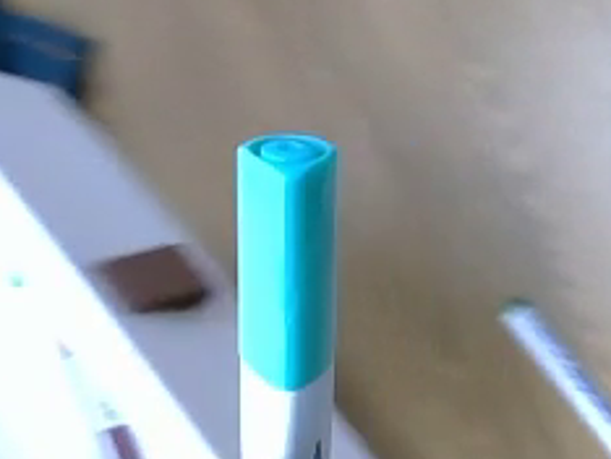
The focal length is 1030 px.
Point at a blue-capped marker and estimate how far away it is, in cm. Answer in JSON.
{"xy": [288, 173], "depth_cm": 11.3}
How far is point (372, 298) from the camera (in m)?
0.504
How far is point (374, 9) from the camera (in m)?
0.489
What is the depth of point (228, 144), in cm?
54.1
